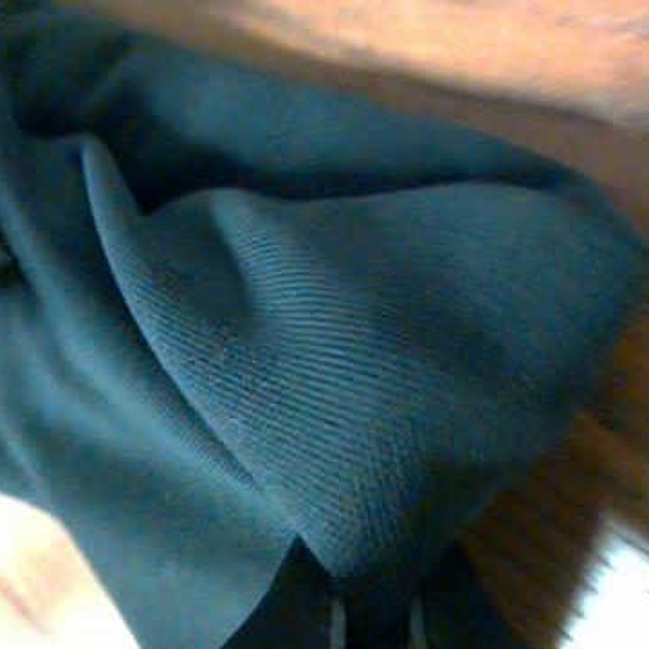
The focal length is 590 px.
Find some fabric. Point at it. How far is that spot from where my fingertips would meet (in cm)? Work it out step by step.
Where the fingertips would meet: at (375, 536), depth ≈ 9.5 cm
Fabric: at (283, 348), depth ≈ 9.8 cm
Ahead = object depth - fingertip depth = 9.8 - 9.5 = 0.3 cm
Right of the fingertips ≈ -1.5 cm
Down from the fingertips ≈ -3.0 cm
Distance = sqrt(ahead^2 + right^2 + down^2) = sqrt(0.3^2 + (-1.5)^2 + (-3.0)^2) = 3.4 cm
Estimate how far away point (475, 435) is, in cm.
8.4
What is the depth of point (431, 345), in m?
0.09
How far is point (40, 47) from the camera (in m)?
0.19
